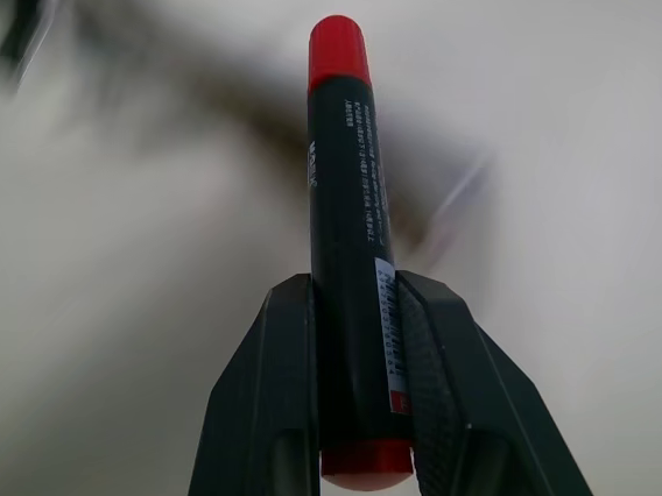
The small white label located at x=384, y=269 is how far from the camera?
About 9.0 cm from the camera.

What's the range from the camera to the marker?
I'd say 7.5 cm.

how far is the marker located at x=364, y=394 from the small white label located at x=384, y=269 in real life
approx 2.6 cm

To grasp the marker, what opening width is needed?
That'd be about 1.6 cm.

